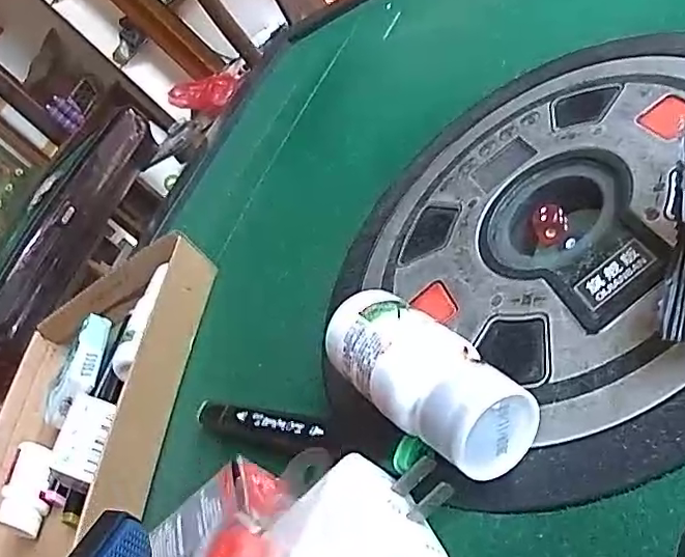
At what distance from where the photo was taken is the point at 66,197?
1723mm

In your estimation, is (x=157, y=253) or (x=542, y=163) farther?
(x=157, y=253)

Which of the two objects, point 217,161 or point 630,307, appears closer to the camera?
point 630,307

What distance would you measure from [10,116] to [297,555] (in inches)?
143.48

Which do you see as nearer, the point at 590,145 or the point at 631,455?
the point at 631,455

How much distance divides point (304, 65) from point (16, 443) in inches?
17.20

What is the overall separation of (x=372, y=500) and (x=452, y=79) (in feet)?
0.899

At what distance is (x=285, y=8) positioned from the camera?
109.7cm

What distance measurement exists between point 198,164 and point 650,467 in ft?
1.878

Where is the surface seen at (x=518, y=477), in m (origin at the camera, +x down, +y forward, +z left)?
(0.058, 0.174, -0.051)

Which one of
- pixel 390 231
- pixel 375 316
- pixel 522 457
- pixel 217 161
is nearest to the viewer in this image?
pixel 522 457

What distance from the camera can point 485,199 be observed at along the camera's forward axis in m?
0.267

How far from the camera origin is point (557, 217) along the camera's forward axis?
231mm

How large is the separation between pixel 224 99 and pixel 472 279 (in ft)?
8.810

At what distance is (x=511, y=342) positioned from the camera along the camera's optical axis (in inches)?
8.19

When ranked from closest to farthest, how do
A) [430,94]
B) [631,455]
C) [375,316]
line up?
[631,455] < [375,316] < [430,94]

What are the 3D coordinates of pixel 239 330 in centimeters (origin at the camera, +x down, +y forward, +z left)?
(2.8, 35.2, 5.7)

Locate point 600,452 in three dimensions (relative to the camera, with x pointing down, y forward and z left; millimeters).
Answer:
(48, 161, -71)

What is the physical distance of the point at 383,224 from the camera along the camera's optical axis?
12.33 inches

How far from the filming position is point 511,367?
0.201 m

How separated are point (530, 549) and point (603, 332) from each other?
0.070m

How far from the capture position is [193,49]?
2.873m

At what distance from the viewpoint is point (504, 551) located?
16.3cm
